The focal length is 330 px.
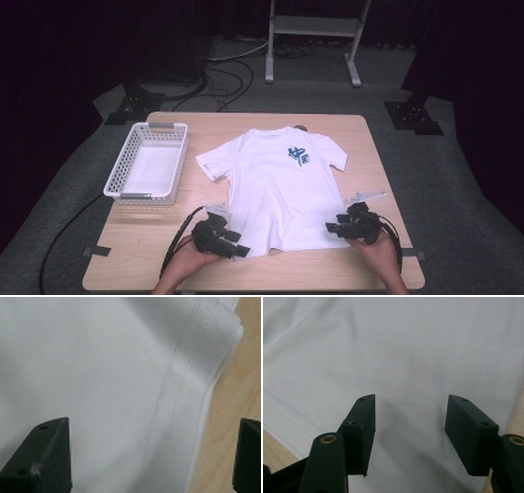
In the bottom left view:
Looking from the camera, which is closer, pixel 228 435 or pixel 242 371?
pixel 228 435

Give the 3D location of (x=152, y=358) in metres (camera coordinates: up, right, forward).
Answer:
(0.016, 0.010, 0.149)

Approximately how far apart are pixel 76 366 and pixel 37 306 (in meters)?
0.029

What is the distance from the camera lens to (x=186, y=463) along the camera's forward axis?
0.132m

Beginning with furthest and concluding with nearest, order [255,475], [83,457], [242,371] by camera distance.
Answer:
[242,371], [83,457], [255,475]

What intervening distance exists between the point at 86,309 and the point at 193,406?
0.063 metres

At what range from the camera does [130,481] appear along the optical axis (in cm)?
11.8

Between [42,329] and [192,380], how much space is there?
0.229 feet

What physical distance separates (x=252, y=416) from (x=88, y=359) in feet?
0.281

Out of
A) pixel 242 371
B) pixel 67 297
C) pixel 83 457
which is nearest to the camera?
pixel 83 457

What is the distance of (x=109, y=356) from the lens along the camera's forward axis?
13.8 centimetres

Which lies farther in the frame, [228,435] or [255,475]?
[228,435]

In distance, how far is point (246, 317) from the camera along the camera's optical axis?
0.635 ft

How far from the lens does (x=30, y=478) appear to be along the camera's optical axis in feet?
0.212

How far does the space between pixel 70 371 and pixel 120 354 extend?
0.025 meters

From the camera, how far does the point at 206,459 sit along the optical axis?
137mm

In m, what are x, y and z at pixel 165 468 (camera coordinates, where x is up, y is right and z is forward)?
(-0.029, 0.014, 0.127)

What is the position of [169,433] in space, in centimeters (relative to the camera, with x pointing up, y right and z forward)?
(-1.6, 1.6, 13.5)

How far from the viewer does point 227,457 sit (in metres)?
0.143

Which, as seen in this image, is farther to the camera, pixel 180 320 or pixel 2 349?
pixel 180 320

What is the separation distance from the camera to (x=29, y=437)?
0.269ft

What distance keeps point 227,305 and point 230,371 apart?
0.045 m

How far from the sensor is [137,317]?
0.508 feet
